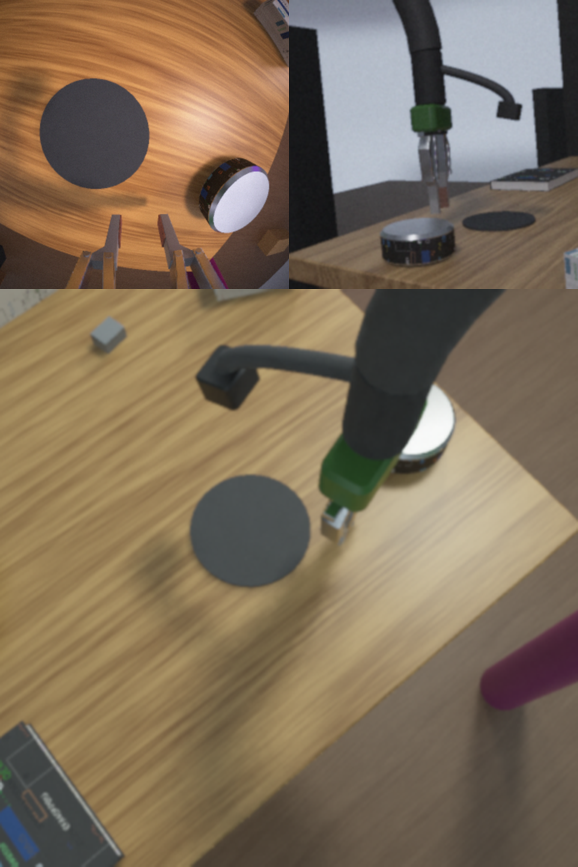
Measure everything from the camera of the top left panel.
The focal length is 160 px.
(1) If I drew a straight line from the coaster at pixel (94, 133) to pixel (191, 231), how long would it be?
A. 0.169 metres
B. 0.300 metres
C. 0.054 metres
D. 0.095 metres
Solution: A.
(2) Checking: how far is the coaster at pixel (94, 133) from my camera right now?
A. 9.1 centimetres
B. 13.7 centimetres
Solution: B.
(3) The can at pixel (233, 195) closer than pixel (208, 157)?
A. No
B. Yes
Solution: B.
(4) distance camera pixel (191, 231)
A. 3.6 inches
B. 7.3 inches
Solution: B.
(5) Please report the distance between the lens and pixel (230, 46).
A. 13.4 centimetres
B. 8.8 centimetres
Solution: A.
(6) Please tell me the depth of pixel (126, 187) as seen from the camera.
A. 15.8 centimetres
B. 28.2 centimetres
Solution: A.
